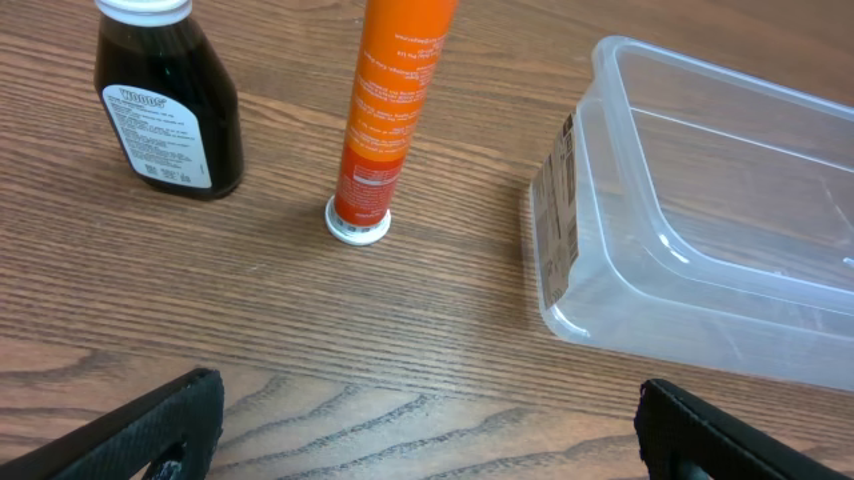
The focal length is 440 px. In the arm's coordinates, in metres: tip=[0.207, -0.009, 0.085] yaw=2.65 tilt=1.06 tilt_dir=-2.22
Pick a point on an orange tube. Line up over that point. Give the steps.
Orange tube: at (407, 26)
Going straight down, the gripper lands at: (358, 452)
Error right in the image ≈ -0.013 m (as if seen from straight overhead; perspective puts the point's pixel right of the landing spot)
Error up in the image ≈ 0.101 m
Image right, in the arm's axes = (cos(yaw), sin(yaw)) = (cos(2.65), sin(2.65)) = (-0.882, 0.472)
Image up, in the arm's axes = (-sin(yaw), cos(yaw)) = (-0.472, -0.882)
Move = error right × image right + error up × image up = -0.013 × (-0.882, 0.472) + 0.101 × (-0.472, -0.882) = (-0.036, -0.095) m
Target = tip + move = (0.207, -0.009) + (-0.036, -0.095) = (0.171, -0.104) m
Length of the move = √((-0.036)² + (-0.095)²) = 0.102 m
Lined up before the move (within 0.02 m)? 0.102 ≥ 0.02, so no
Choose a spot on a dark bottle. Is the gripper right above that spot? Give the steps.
Dark bottle: at (167, 92)
Going straight down, the gripper lands at: (358, 452)
Error right in the image ≈ -0.092 m
Error up in the image ≈ 0.108 m
Image right, in the arm's axes = (cos(yaw), sin(yaw)) = (cos(2.65), sin(2.65)) = (-0.882, 0.472)
Image up, in the arm's axes = (-sin(yaw), cos(yaw)) = (-0.472, -0.882)
Move = error right × image right + error up × image up = -0.092 × (-0.882, 0.472) + 0.108 × (-0.472, -0.882) = (0.030, -0.139) m
Target = tip + move = (0.207, -0.009) + (0.030, -0.139) = (0.237, -0.148) m
Length of the move = √(0.030² + (-0.139)²) = 0.142 m
Lined up (within 0.02 m)? 0.142 ≥ 0.02, so no
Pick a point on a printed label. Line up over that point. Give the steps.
Printed label: at (155, 122)
Going straight down, the gripper lands at: (358, 452)
Error right in the image ≈ -0.099 m
Error up in the image ≈ 0.108 m
Image right, in the arm's axes = (cos(yaw), sin(yaw)) = (cos(2.65), sin(2.65)) = (-0.882, 0.472)
Image up, in the arm's axes = (-sin(yaw), cos(yaw)) = (-0.472, -0.882)
Move = error right × image right + error up × image up = -0.099 × (-0.882, 0.472) + 0.108 × (-0.472, -0.882) = (0.036, -0.142) m
Target = tip + move = (0.207, -0.009) + (0.036, -0.142) = (0.243, -0.151) m
Length of the move = √(0.036² + (-0.142)²) = 0.146 m
Lined up before the move (within 0.02 m)? 0.146 ≥ 0.02, so no
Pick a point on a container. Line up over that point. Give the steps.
Container: at (703, 279)
Going straight down, the gripper lands at: (358, 452)
Error right in the image ≈ 0.098 m
Error up in the image ≈ 0.046 m
Image right, in the arm's axes = (cos(yaw), sin(yaw)) = (cos(2.65), sin(2.65)) = (-0.882, 0.472)
Image up, in the arm's axes = (-sin(yaw), cos(yaw)) = (-0.472, -0.882)
Move = error right × image right + error up × image up = 0.098 × (-0.882, 0.472) + 0.046 × (-0.472, -0.882) = (-0.108, 0.006) m
Target = tip + move = (0.207, -0.009) + (-0.108, 0.006) = (0.099, -0.003) m
Length of the move = √((-0.108)² + 0.006²) = 0.108 m
Lined up before the move (within 0.02 m)? 0.108 ≥ 0.02, so no
